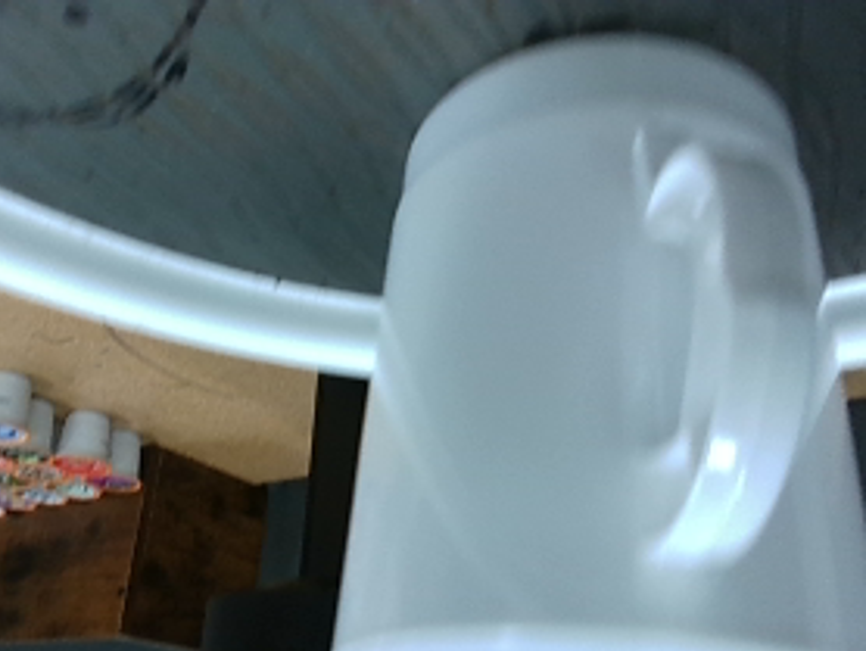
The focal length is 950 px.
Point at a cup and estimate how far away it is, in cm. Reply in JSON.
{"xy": [609, 515], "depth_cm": 10.2}
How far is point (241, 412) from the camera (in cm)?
78.9
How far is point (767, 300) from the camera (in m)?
0.08
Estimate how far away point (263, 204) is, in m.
0.18
